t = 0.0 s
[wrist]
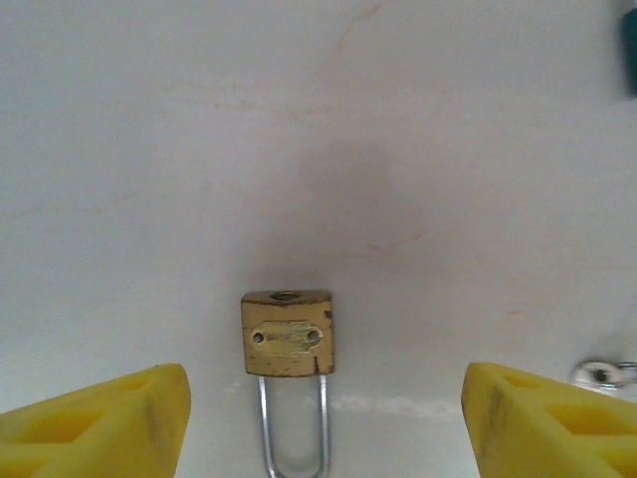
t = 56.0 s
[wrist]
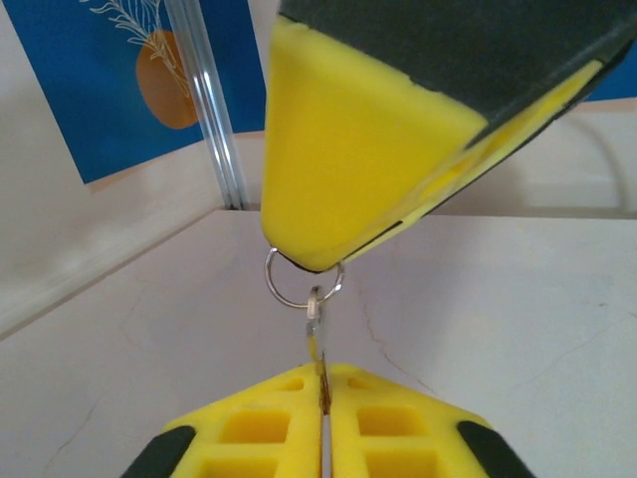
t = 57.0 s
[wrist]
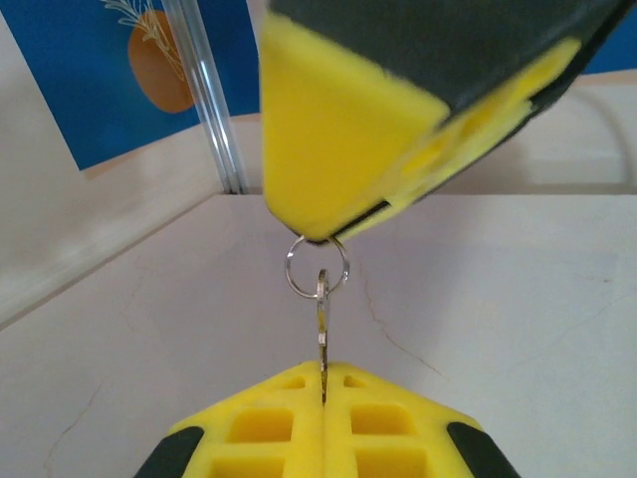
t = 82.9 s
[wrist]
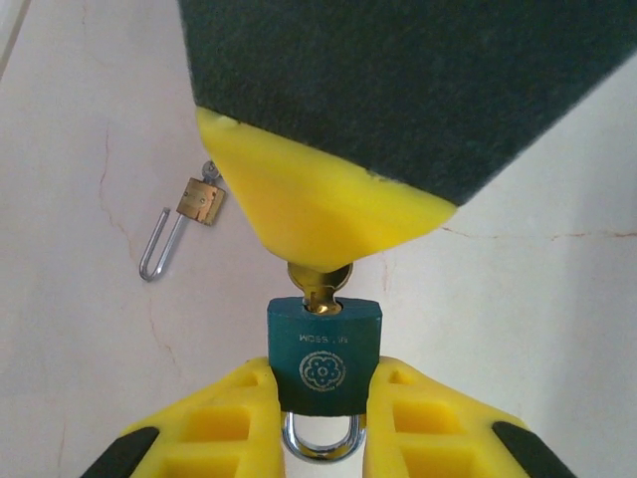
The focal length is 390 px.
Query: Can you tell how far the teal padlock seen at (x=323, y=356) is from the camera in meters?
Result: About 0.080 meters
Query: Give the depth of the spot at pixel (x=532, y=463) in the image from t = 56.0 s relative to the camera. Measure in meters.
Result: About 0.223 meters
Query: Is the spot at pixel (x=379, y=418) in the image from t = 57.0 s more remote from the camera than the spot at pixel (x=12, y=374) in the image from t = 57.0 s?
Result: No
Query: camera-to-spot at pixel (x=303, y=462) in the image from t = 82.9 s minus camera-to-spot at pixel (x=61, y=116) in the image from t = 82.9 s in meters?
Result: About -0.167 meters
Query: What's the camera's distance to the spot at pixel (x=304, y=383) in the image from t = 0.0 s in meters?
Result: About 0.140 meters
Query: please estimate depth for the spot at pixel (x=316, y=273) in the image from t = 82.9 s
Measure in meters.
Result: About 0.084 meters
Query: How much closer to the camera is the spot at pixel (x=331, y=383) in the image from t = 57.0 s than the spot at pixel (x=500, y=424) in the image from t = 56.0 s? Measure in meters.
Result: 0.169 meters
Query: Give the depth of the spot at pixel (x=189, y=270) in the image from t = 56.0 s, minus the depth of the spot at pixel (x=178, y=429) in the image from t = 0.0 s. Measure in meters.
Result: 0.446 meters
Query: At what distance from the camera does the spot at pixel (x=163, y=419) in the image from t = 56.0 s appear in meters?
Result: About 0.302 meters
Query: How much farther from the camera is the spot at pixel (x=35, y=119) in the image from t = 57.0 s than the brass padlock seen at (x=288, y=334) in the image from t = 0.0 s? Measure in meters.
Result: 0.369 meters
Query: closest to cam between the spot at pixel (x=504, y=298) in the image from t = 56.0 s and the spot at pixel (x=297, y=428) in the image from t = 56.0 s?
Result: The spot at pixel (x=297, y=428) in the image from t = 56.0 s
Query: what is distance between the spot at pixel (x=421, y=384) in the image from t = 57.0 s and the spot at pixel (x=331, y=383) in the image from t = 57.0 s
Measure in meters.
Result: About 0.215 meters
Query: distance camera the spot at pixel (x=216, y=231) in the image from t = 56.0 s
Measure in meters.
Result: About 0.653 meters
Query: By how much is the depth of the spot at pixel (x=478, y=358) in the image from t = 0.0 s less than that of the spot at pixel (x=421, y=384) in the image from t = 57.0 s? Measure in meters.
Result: 0.136 meters
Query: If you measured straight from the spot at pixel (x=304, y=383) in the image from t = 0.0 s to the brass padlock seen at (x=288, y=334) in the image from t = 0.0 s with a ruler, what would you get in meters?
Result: About 0.027 meters
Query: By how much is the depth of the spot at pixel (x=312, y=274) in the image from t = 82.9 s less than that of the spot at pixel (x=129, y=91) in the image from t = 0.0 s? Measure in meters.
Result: 0.043 meters
